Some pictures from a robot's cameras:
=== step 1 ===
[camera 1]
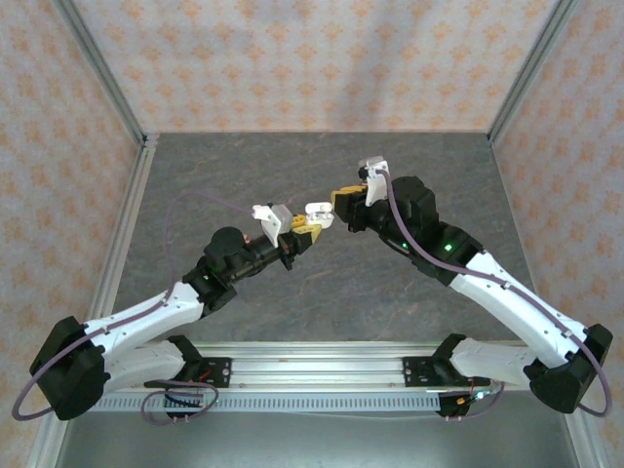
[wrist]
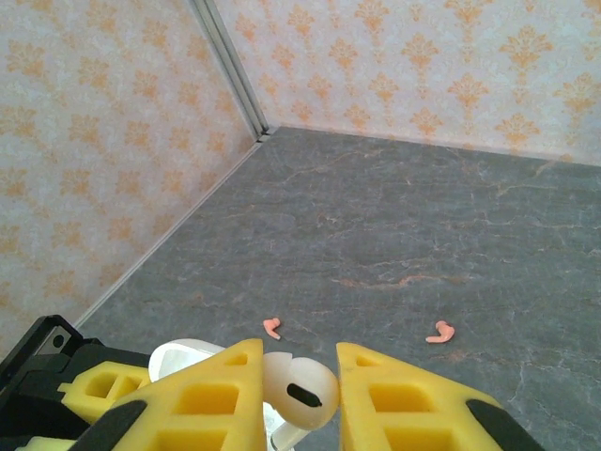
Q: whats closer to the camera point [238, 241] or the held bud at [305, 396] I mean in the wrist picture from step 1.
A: the held bud at [305, 396]
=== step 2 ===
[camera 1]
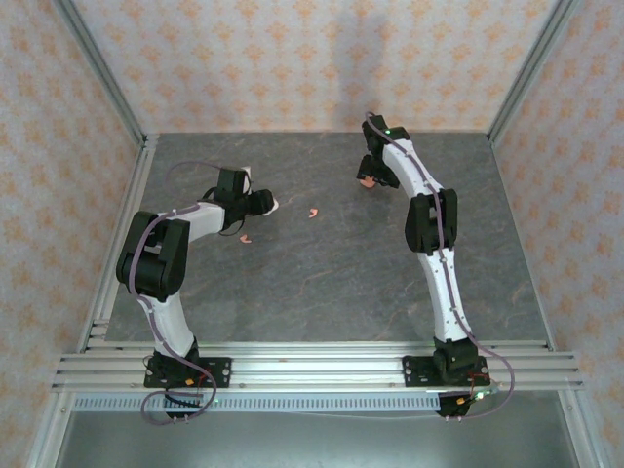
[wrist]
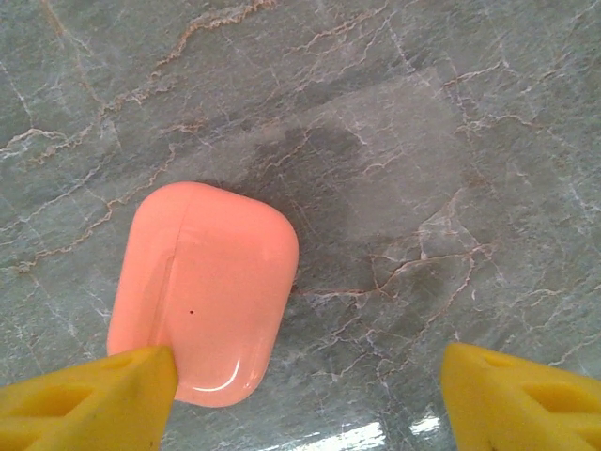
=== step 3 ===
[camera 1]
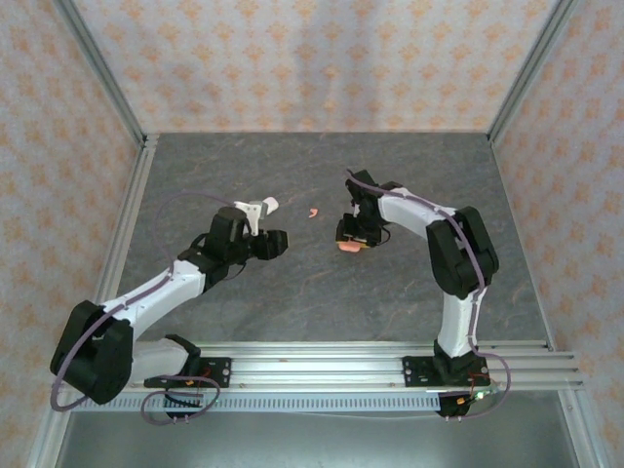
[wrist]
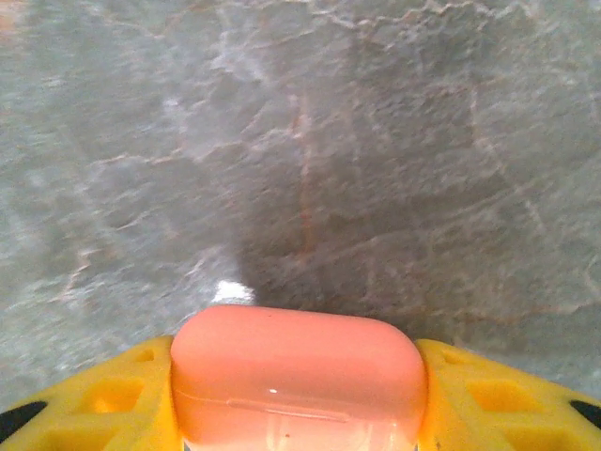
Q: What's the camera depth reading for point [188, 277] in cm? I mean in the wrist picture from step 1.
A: about 61.3cm
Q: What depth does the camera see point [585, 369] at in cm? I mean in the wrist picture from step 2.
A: about 11.6cm
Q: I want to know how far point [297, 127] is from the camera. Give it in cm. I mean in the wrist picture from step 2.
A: about 10.5cm
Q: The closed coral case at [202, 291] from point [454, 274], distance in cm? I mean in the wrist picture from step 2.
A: about 7.4cm
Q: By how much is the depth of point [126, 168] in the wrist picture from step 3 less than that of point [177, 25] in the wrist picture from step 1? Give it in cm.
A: 60.5cm
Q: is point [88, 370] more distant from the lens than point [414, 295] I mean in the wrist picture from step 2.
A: no
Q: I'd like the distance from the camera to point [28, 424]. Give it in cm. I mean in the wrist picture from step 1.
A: about 15.1cm
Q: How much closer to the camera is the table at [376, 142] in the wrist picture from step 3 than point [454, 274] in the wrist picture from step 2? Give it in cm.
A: 2.8cm
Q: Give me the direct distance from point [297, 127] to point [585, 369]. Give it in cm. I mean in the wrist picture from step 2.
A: about 11.9cm
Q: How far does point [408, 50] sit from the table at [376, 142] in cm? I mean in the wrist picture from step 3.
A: about 2.0cm
